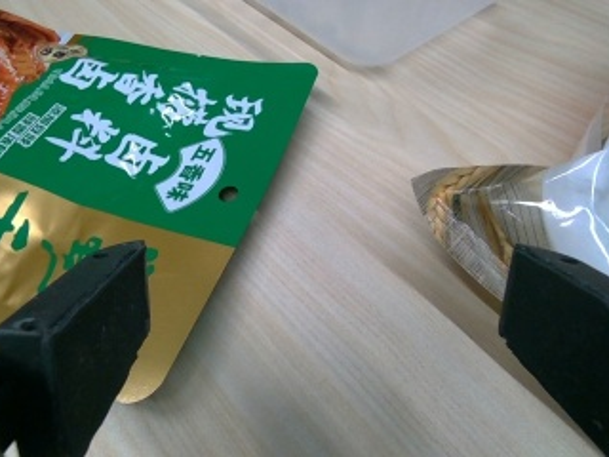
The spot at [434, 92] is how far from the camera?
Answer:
21.7 cm.
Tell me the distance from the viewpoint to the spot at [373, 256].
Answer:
16.1 cm.
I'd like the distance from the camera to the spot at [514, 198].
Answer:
13.9 cm.
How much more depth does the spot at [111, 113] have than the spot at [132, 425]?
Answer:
5.9 cm.
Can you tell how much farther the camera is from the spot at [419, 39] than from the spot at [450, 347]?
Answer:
10.0 cm.
